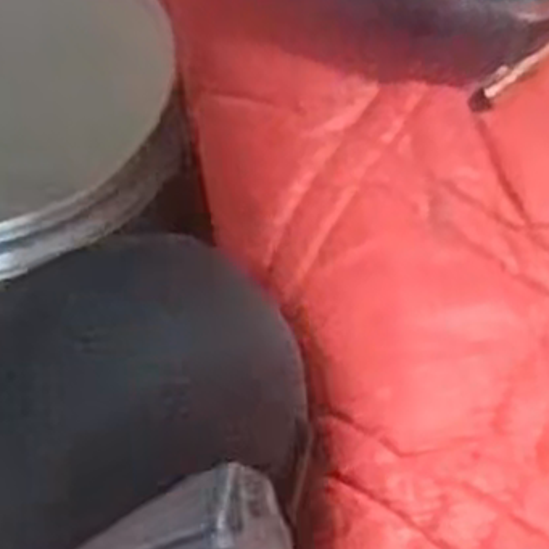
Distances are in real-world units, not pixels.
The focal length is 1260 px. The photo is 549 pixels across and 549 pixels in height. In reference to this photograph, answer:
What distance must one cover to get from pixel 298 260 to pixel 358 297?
2.8cm

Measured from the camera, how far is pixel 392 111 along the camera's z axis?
0.497 meters

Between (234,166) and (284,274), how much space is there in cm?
5.7

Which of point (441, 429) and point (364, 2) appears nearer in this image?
point (441, 429)

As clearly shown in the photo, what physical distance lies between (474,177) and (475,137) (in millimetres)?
19

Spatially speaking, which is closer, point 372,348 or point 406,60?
point 372,348

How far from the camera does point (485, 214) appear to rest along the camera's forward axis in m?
0.473

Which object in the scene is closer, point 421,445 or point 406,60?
point 421,445

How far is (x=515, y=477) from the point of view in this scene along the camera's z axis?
1.335 feet

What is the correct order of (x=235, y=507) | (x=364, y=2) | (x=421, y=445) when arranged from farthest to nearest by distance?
(x=364, y=2)
(x=421, y=445)
(x=235, y=507)

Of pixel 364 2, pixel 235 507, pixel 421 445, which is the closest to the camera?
pixel 235 507

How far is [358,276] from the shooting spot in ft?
1.469

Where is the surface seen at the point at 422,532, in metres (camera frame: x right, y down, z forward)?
(0.046, 0.081, 0.392)

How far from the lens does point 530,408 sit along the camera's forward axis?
1.378 ft

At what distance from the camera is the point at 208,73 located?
0.542 meters

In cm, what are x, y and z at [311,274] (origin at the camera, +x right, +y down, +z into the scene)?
(1.3, 0.0, 45.1)

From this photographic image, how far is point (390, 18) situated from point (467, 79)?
0.039 meters

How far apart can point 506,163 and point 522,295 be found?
6.0cm

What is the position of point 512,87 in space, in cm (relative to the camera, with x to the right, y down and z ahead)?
(9.5, -7.5, 49.9)

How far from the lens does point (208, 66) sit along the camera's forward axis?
54.4 cm

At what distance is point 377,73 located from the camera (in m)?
0.510

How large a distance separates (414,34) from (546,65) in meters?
0.056

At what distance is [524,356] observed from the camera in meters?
0.432
